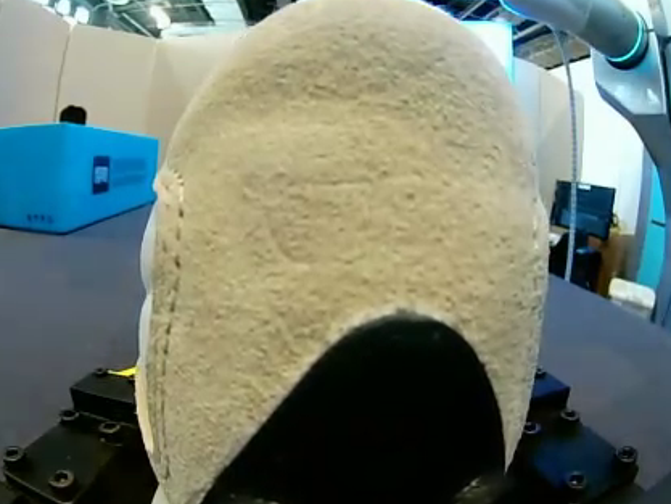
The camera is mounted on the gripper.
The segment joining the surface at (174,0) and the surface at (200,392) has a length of 5925mm.
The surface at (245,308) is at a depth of 50mm.
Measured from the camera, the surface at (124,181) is 498mm away.
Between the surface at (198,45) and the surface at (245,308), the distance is 2820mm.
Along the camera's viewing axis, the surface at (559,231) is 2218mm out.
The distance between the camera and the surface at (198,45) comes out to 2131mm.
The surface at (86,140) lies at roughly 349mm from the camera.
